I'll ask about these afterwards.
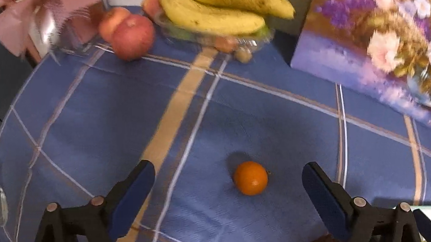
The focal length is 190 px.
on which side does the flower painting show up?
right
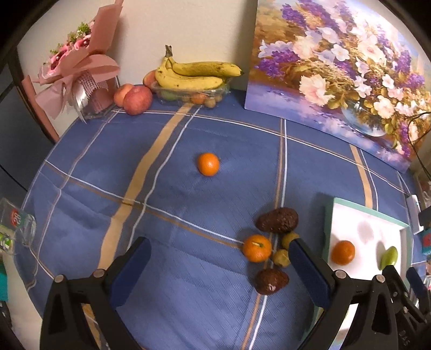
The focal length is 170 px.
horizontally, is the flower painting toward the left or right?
right
